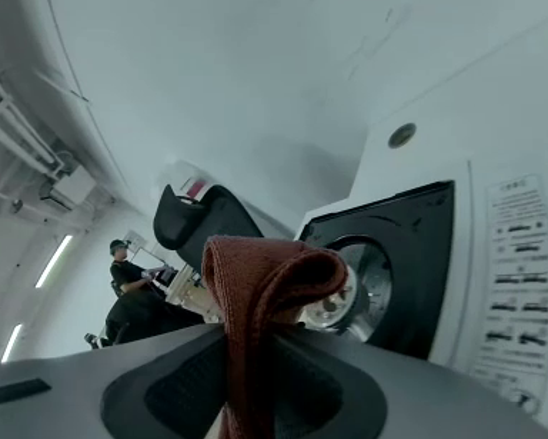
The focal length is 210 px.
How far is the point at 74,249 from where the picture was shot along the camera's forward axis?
11.711ft

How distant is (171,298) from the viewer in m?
2.517

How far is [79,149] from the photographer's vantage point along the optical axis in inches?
88.69

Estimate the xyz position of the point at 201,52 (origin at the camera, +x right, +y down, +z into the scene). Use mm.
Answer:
(-207, -511, 535)

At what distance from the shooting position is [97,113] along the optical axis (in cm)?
119.5

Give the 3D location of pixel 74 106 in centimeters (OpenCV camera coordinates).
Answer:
(-161.1, -94.6, 121.7)

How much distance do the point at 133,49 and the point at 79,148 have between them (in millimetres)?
2702

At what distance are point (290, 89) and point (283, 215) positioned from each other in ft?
2.588

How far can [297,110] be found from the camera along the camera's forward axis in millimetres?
604

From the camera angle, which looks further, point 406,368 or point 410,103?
point 410,103

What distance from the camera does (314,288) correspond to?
0.352 ft

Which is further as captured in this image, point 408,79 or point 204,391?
point 408,79

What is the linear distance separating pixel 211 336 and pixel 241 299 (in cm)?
2.2

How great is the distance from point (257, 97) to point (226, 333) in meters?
0.684

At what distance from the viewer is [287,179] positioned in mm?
935

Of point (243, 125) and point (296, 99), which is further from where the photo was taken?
point (243, 125)

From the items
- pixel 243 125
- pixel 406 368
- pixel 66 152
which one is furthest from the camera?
pixel 66 152

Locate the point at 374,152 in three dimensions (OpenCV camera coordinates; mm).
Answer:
(228, -150, 459)

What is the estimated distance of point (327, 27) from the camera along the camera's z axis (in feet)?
1.206

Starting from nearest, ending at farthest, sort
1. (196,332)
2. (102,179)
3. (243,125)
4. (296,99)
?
(196,332) < (296,99) < (243,125) < (102,179)

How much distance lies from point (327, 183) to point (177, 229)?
61.4 centimetres

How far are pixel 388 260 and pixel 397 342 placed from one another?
71 mm

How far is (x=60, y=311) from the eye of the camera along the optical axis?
3.087 m
